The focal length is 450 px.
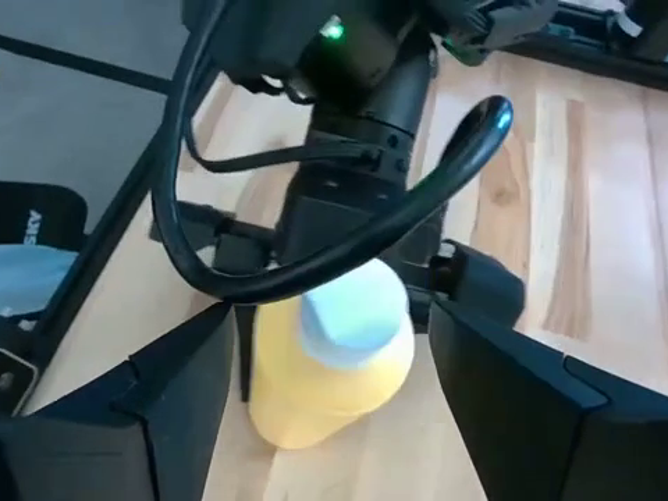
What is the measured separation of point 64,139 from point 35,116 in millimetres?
147

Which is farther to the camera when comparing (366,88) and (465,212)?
(465,212)

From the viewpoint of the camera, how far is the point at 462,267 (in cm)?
22.2

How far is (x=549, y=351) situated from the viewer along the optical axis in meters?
0.081

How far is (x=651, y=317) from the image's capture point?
1.046ft

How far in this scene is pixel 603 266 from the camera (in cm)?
33.4

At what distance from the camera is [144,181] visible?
1.041 ft

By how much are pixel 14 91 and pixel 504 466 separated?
5.700 ft

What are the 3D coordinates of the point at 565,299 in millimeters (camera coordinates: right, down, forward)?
(155, 33, 317)

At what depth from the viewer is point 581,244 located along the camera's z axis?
1.120 ft

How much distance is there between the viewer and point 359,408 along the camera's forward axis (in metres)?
0.139

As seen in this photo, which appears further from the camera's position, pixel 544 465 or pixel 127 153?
pixel 127 153

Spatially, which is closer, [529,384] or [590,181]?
[529,384]

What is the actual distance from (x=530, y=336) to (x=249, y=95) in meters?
0.275

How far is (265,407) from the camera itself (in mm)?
200

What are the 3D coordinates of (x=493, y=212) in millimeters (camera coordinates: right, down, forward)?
(117, -28, 346)

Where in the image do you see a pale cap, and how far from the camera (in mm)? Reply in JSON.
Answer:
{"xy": [347, 309], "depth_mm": 121}

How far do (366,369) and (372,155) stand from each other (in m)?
0.104
